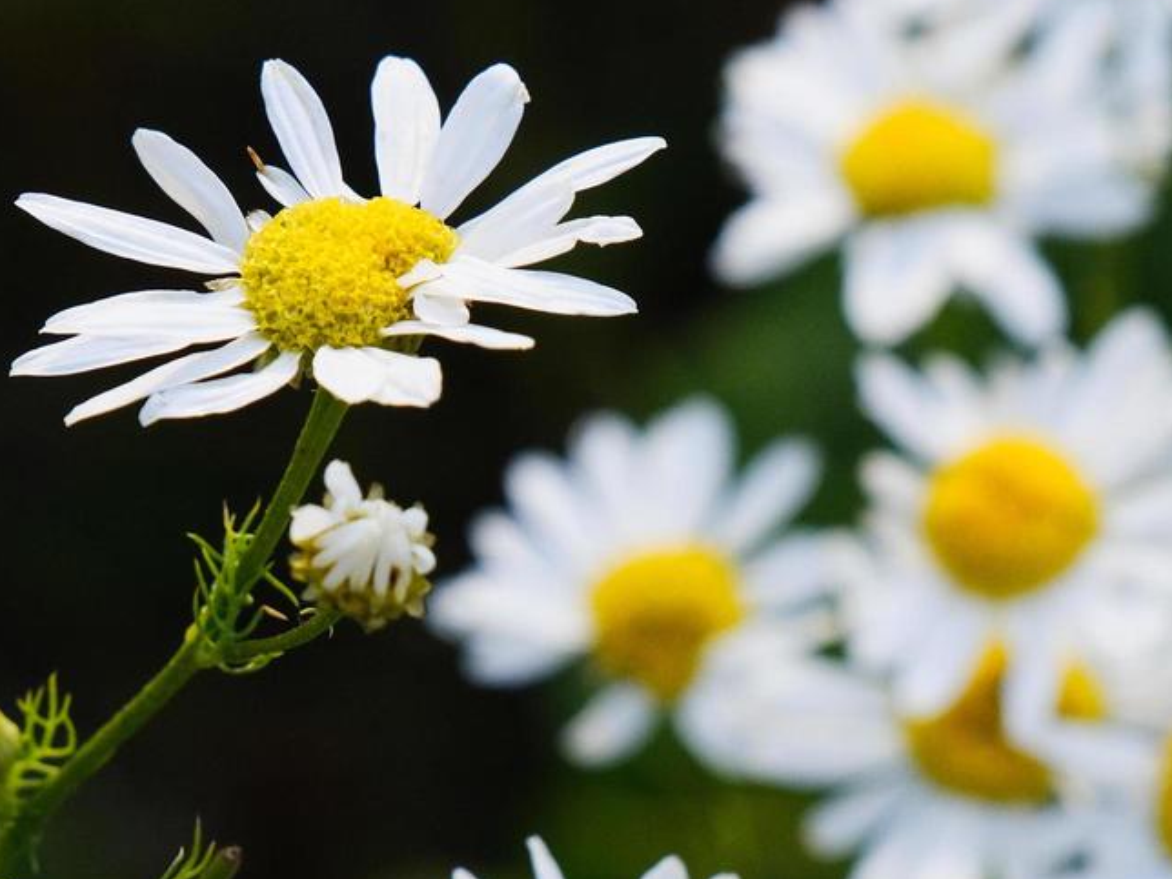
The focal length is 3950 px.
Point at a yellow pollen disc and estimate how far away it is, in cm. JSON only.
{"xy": [337, 270], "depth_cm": 21.0}
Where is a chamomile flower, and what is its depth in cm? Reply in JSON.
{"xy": [332, 257], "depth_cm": 21.0}
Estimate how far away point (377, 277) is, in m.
0.209
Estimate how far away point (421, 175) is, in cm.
22.0
